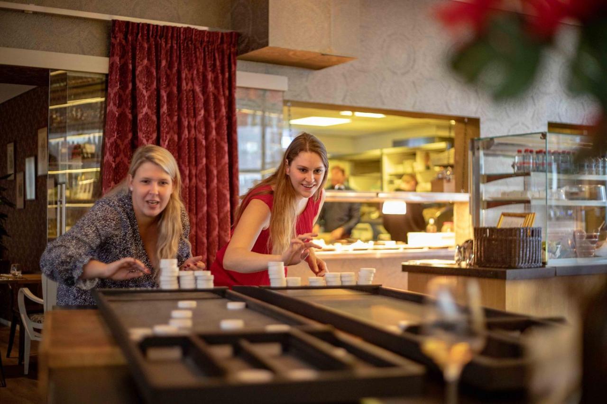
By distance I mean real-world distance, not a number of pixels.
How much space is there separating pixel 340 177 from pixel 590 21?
7.87m

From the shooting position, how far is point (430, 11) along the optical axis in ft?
2.91

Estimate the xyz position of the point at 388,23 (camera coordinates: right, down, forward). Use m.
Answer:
(0.80, -1.67, 6.18)

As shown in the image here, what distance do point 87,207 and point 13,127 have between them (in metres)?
4.96

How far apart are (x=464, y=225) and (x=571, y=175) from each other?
2072 millimetres

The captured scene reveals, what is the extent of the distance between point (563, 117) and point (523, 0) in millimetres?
6891

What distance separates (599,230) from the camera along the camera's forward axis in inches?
189

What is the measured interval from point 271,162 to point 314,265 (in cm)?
250

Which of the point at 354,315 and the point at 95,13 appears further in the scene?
the point at 95,13

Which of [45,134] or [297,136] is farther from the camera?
[45,134]

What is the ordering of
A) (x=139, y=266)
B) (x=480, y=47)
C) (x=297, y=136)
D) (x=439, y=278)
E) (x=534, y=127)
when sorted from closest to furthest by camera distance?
(x=480, y=47) < (x=139, y=266) < (x=297, y=136) < (x=439, y=278) < (x=534, y=127)

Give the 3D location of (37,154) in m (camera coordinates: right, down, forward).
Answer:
(-3.29, -0.59, 8.19)

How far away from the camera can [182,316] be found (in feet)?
5.67

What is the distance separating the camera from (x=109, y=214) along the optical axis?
9.00 feet

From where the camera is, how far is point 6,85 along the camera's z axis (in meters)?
8.87

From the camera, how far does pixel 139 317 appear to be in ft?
5.93

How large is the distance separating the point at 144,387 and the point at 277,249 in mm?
2027

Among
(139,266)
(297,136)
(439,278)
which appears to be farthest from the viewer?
(439,278)

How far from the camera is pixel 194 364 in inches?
51.4

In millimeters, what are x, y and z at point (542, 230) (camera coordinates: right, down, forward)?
(1630, 197, 4508)

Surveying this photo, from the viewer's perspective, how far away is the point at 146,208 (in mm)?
2846

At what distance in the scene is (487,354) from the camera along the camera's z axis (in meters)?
1.35

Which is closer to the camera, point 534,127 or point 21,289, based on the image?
point 21,289
